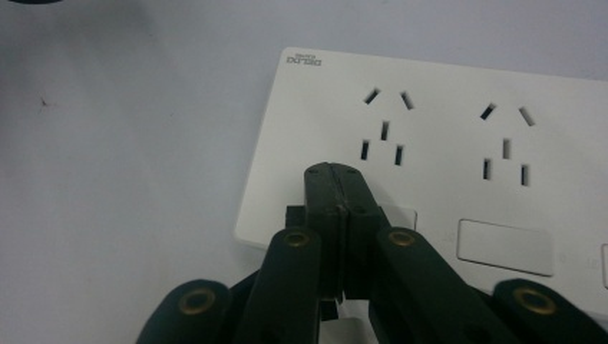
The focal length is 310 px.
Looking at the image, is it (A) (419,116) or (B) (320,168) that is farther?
(A) (419,116)

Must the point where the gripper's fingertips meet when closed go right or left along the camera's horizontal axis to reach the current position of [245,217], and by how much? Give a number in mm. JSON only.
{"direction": "left", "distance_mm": 30}

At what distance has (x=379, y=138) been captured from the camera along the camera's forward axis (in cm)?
11.9

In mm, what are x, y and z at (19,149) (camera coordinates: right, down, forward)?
(-149, -11, 162)

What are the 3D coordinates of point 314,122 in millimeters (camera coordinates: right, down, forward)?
(4, -19, 124)

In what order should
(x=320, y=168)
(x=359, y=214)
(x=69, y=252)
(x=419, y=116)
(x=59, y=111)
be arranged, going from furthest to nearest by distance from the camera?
(x=59, y=111) → (x=69, y=252) → (x=419, y=116) → (x=320, y=168) → (x=359, y=214)

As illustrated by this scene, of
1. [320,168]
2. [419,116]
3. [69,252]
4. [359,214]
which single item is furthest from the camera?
[69,252]

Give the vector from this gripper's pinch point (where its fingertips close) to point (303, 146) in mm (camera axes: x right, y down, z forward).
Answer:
(-9, -16, 9)

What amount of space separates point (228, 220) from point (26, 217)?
0.101m

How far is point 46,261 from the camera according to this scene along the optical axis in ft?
0.468

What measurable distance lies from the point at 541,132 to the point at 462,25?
0.077m

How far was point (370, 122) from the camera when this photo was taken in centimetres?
12.2

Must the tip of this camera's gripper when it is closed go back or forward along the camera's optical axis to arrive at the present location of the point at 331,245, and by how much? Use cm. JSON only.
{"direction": "back", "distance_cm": 3.7}

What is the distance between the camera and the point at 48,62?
0.178m

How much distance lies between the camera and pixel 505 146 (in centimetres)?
11.4

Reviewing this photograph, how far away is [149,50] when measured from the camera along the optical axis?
0.174 metres

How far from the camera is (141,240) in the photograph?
0.142 metres

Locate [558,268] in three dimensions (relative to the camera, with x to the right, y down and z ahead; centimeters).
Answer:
(8.2, 3.1, 10.0)

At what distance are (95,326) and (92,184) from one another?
6.5cm

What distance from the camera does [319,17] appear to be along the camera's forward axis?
0.170m

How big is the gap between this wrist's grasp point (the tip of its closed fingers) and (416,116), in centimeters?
4.5

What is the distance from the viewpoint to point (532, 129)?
11.5cm

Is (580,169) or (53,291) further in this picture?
(53,291)

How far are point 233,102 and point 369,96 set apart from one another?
0.071m

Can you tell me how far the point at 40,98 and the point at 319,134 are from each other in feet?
0.526

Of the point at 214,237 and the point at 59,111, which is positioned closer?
the point at 214,237

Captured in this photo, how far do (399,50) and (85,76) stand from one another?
0.562 ft
